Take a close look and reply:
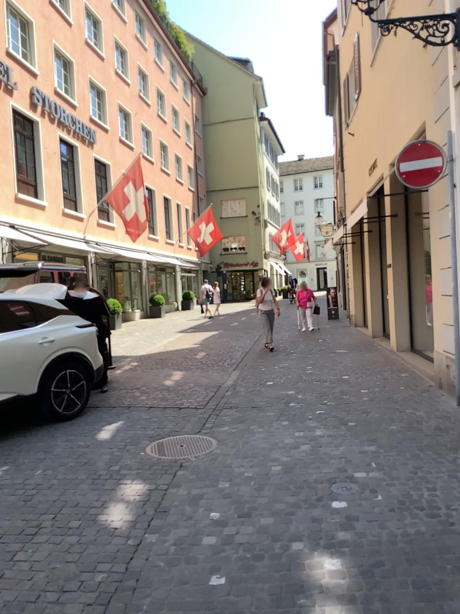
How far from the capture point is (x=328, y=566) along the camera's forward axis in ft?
8.98

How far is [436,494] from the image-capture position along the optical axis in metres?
3.52

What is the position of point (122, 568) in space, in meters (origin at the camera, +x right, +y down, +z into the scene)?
(-0.62, 1.49, 2.88)

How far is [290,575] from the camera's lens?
2684 mm

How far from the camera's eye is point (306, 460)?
4352mm

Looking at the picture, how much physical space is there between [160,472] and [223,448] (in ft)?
2.42

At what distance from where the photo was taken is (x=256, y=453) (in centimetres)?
463

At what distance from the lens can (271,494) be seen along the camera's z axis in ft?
12.3

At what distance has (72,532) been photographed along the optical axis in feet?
10.9

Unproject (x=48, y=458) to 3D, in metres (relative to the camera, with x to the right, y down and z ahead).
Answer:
(-1.72, 1.43, 4.76)

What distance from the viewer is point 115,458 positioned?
184 inches

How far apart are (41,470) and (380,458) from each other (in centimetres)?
295

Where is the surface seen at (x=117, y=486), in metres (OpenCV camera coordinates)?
(-0.90, 1.44, 4.03)

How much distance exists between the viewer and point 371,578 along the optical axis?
8.55 ft
